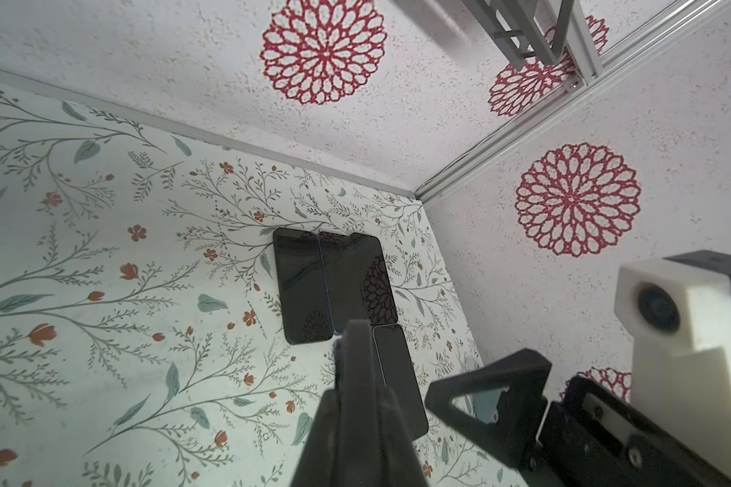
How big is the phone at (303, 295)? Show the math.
Real size ~ 14.2 cm
Edges: (295, 229), (310, 342)
Size in the image = sqrt((310 - 295)**2 + (342 - 229)**2) = 114 px
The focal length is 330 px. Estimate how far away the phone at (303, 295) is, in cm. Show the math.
Distance = focal length * real size / size in the image = 330 * 14.2 / 114 = 41.1 cm
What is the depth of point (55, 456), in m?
0.23
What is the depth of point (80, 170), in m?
0.32
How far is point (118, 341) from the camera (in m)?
0.28
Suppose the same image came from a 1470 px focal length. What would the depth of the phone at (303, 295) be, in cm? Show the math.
Distance = focal length * real size / size in the image = 1470 * 14.2 / 114 = 183.1 cm
